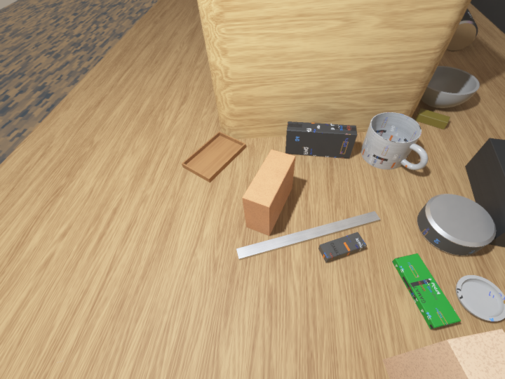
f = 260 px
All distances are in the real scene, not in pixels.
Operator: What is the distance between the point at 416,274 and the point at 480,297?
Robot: Approx. 0.077 m.
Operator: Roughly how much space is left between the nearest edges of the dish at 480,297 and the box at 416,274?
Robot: Approx. 0.016 m.
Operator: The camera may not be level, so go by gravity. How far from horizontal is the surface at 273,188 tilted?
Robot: Approx. 1 degree.
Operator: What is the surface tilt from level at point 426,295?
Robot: Approx. 0 degrees.
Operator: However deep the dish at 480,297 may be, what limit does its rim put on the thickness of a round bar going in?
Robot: Approx. 0.045 m.
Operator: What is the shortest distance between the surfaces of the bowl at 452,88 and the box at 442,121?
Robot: Approx. 0.020 m.
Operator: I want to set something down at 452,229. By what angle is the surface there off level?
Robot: Approx. 0 degrees.
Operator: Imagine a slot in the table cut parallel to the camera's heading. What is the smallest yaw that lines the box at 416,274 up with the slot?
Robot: Approx. 8 degrees.
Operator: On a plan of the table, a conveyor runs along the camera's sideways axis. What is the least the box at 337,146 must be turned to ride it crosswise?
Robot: Approx. 77 degrees.
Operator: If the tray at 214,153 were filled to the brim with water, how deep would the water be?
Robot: Approx. 0.008 m.
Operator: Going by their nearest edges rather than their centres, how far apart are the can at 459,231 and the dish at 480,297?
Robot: Approx. 0.028 m.
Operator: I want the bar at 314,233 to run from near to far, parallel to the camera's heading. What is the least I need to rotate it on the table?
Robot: Approx. 79 degrees.
